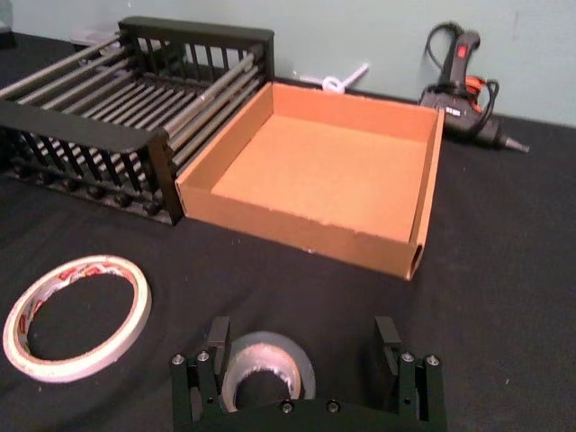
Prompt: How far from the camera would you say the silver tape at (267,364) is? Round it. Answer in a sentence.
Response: The silver tape at (267,364) lies at roughly 9in from the camera.

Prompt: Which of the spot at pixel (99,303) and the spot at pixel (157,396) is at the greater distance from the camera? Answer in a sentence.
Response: Between the spot at pixel (99,303) and the spot at pixel (157,396), the object deeper in the scene is the spot at pixel (99,303).

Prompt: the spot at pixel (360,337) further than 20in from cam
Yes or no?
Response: no

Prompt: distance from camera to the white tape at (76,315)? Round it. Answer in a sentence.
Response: The white tape at (76,315) appears at a camera distance of 10in.

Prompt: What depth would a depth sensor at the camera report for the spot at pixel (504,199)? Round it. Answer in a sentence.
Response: The camera depth at the spot at pixel (504,199) is 13in.

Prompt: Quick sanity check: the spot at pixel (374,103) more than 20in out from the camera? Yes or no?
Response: no

